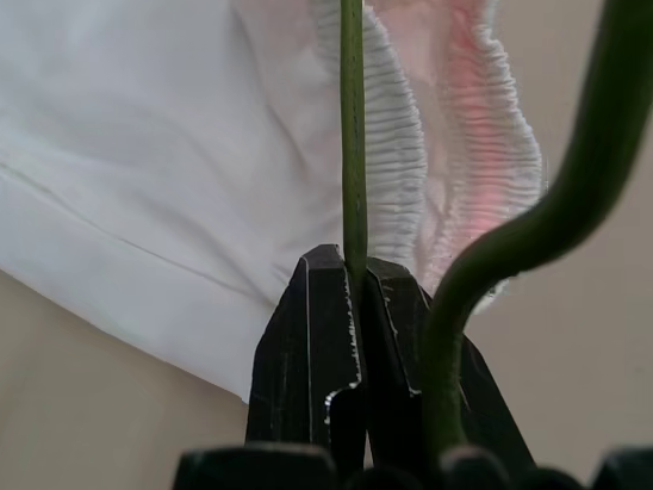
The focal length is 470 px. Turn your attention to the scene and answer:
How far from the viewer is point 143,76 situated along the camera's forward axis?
0.197m

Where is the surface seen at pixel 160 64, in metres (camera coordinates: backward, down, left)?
(-0.199, -0.078, 0.072)

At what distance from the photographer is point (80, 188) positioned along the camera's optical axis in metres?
0.181

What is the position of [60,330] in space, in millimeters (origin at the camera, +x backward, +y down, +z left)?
(-170, 32, 98)

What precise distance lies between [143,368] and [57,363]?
0.099ft

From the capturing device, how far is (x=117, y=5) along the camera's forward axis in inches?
7.92

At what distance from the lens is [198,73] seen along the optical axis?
0.201 m

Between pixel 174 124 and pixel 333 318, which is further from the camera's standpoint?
pixel 174 124

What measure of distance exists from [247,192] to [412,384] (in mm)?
149

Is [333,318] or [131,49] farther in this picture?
[131,49]

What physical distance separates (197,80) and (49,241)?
9.0cm

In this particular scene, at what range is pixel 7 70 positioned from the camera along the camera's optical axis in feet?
0.597

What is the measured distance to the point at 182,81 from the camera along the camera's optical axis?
200mm

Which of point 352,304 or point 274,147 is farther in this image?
point 274,147

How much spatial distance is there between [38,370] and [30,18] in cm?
14.3

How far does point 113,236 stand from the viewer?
18.1 centimetres

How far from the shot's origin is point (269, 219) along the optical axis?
0.194m
